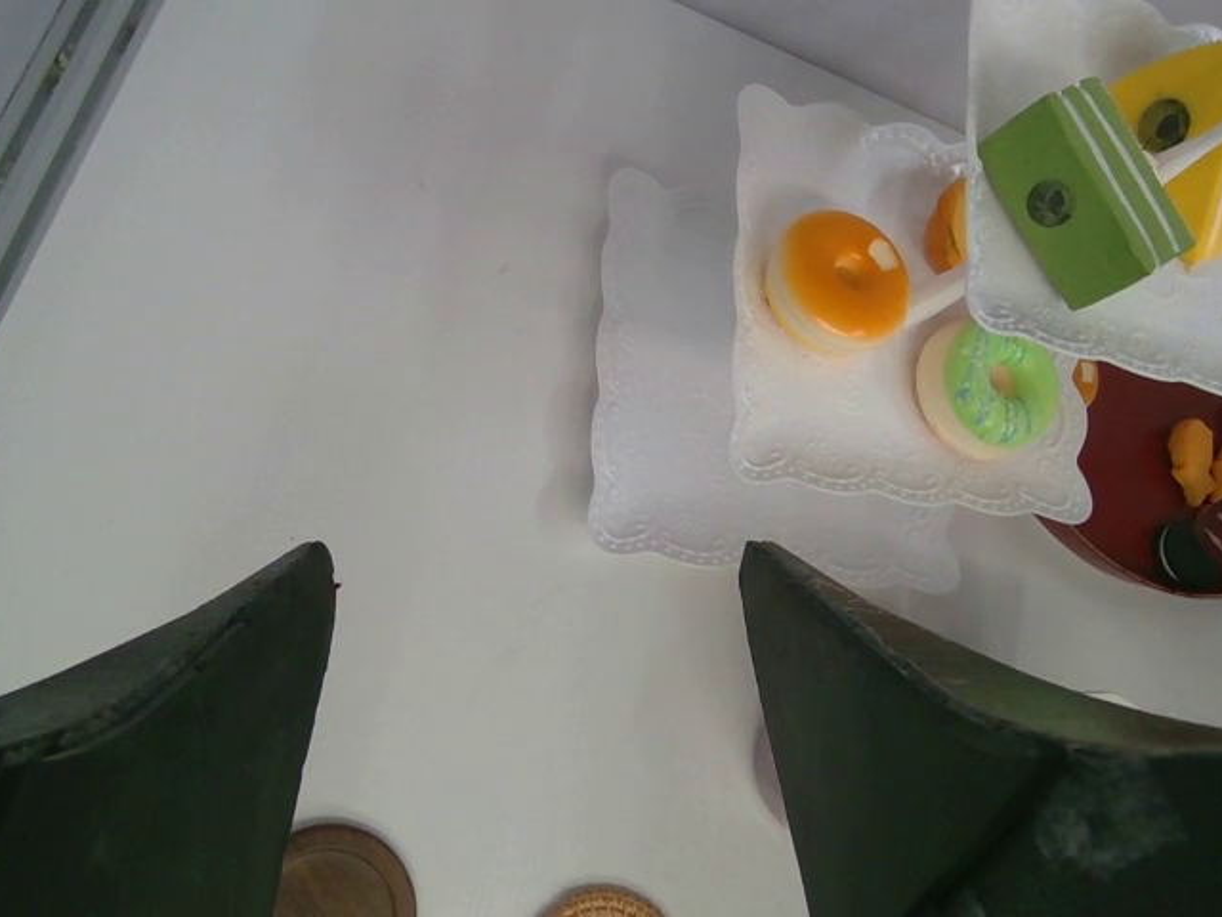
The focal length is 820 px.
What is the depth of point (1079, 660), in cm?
54.6
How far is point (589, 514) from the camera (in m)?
0.46
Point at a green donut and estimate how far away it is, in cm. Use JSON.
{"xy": [1005, 421], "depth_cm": 37.4}
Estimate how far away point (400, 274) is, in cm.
48.1
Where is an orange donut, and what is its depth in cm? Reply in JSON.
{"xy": [837, 272], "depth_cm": 36.6}
